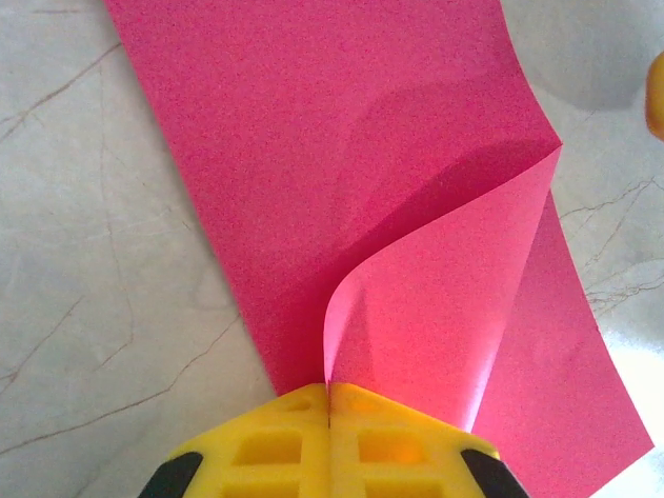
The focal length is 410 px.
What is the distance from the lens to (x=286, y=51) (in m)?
0.086

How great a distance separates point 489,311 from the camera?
11.1cm

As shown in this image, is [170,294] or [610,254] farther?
[610,254]

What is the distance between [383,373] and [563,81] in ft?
0.326

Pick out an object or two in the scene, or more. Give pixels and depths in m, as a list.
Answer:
- sheet (363, 155): 0.094 m

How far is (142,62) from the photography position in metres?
0.075

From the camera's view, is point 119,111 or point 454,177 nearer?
point 119,111

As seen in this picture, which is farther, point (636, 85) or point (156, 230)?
point (636, 85)

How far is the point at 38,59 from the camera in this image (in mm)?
69

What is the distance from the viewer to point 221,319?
84 mm

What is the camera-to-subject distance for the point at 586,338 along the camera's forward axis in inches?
5.20

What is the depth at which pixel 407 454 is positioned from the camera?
2.88 inches

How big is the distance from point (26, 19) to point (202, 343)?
6.4 cm

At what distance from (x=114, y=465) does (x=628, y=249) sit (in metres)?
0.160

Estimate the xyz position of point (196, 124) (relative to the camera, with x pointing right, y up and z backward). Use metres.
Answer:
(-0.026, 0.024, -0.079)

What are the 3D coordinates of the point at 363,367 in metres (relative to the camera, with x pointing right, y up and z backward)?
(0.007, -0.028, -0.096)

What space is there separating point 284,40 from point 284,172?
0.027 metres

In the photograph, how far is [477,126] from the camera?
0.108 metres
